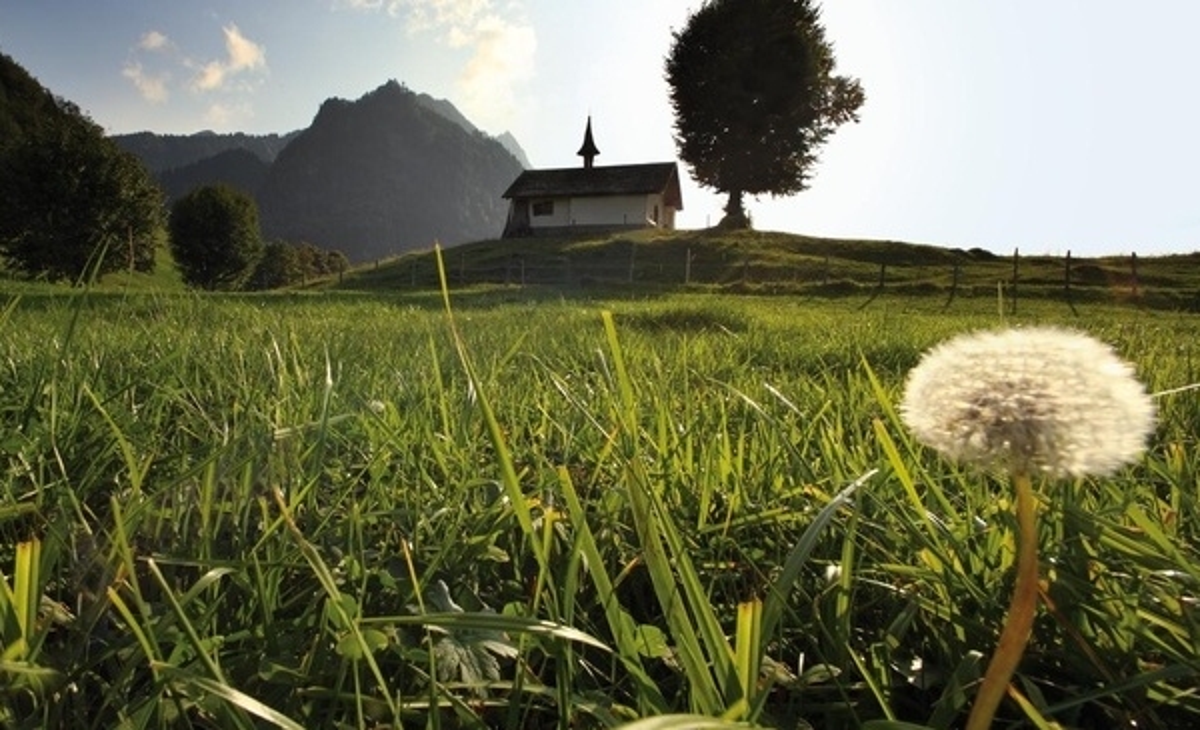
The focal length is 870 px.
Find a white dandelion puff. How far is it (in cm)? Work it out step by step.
Location: (1029, 403)
Edge pixels: (905, 391), (1153, 415)
Apparent size = sqrt((1153 - 905)**2 + (415 - 391)**2) = 249 px
True size ~ 4.8 cm
Depth = focal length * true size / apparent size = 870 * 4.8 / 249 = 16.8 cm
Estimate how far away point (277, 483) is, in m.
0.177
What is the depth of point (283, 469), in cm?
17.7
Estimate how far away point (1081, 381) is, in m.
0.167
